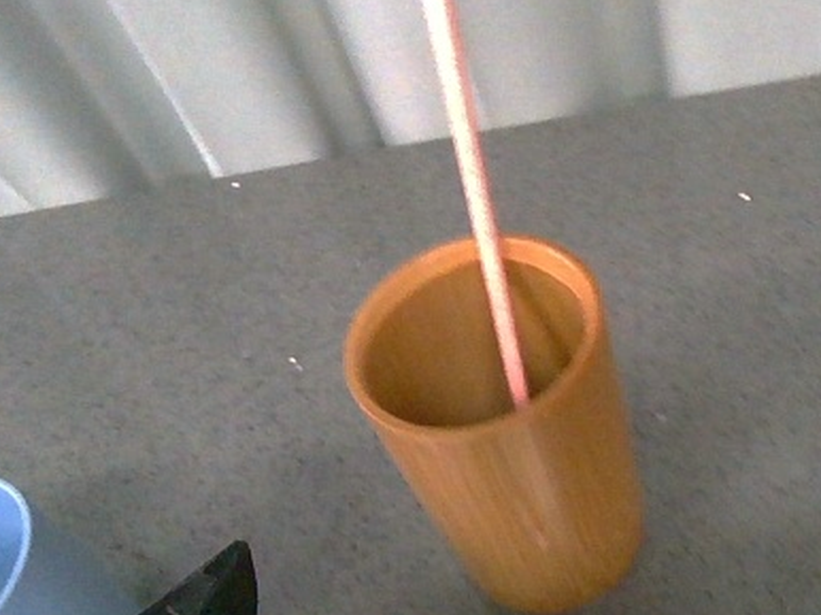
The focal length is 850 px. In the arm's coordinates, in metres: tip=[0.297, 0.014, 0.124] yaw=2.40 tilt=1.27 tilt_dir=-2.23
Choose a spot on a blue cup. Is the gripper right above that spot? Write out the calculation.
Blue cup: at (20, 599)
Spot straight below the gripper: below the image
Error right in the image ≈ -0.194 m
Error up in the image ≈ 0.073 m
Image right, in the arm's axes = (cos(yaw), sin(yaw)) = (cos(2.40), sin(2.40)) = (-0.737, 0.675)
Image up, in the arm's axes = (-sin(yaw), cos(yaw)) = (-0.675, -0.737)
Move = error right · image right + error up · image up = -0.194 · (-0.737, 0.675) + 0.073 · (-0.675, -0.737) = (0.094, -0.185) m
New position = tip + move = (0.297, 0.014) + (0.094, -0.185) = (0.391, -0.171) m
Distance to move = √(0.094² + (-0.185)²) = 0.208 m
Lined up (within 0.02 m)? 0.208 ≥ 0.02, so no
